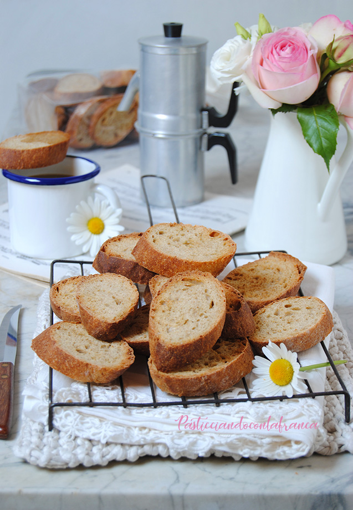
Tell me which of the pink rose at pixel (284, 67) and the aluminum moka pot is more distant from the lens.
=> The aluminum moka pot
Pick the farther one: the white daisy flower at pixel (94, 224) or the wire cooling rack at pixel (177, 401).
=> The white daisy flower
I need the actual distance from the pink rose at pixel (284, 67) to the green leaf at pixel (320, 129), not the on-screen one.
=> 6.9 centimetres
Which one is deeper in the image, the surface at (284, 316) or the surface at (169, 60)?
=> The surface at (169, 60)
Which one is deeper in the image, the surface at (249, 290) or the surface at (328, 254)?
=> The surface at (328, 254)
Is the separation between the green leaf at pixel (320, 129) and the camera under 50 centimetres?
=> Nope
